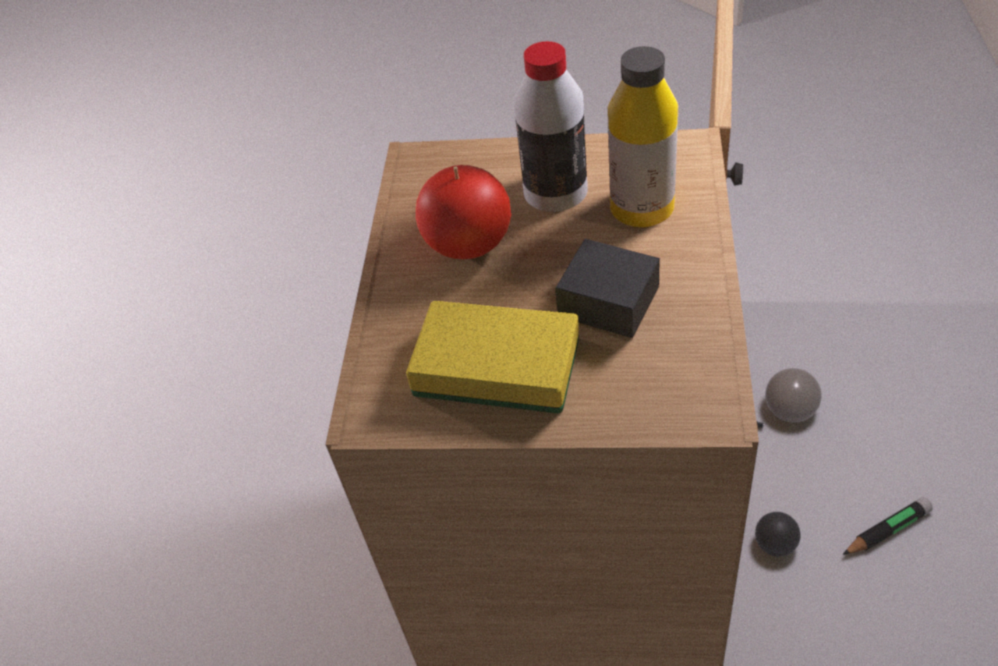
Before I go further, how long is the bottle at (550, 130) (cm)? Answer in JSON.
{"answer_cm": 13.3}
Find the depth of the bottle at (550, 130). I need it in cm. Answer in JSON.
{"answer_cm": 72.8}
Grasp planning: width of the bottle at (550, 130) (cm)? Answer in JSON.
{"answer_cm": 5.1}
What would you say the width of the ball at (793, 394) is (cm)? Answer in JSON.
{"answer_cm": 6.5}
What's the block at (608, 287)'s width (cm)? Answer in JSON.
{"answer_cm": 6.3}
Range to the block at (608, 287) (cm)? Answer in JSON.
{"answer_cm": 68.6}
